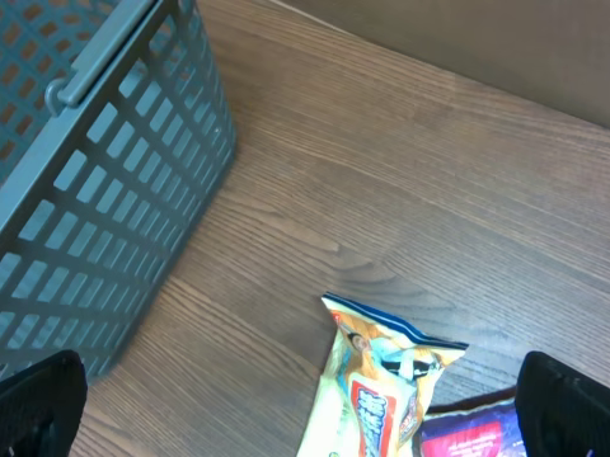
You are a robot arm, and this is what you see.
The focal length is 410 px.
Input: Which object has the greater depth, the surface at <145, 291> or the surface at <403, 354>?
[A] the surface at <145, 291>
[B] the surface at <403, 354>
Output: [A] the surface at <145, 291>
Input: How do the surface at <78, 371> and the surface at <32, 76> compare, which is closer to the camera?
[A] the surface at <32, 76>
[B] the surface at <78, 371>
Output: [B] the surface at <78, 371>
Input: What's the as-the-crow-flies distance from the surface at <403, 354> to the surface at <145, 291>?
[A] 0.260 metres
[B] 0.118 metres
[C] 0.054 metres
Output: [A] 0.260 metres
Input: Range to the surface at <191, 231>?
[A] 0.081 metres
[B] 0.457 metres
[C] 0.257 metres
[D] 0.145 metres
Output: [B] 0.457 metres
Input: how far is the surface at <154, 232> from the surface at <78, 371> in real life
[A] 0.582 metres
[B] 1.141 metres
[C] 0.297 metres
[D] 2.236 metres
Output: [C] 0.297 metres
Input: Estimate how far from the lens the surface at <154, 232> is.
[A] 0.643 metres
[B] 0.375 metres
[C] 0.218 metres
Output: [B] 0.375 metres
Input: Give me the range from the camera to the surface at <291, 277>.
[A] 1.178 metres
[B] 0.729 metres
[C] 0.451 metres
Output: [C] 0.451 metres
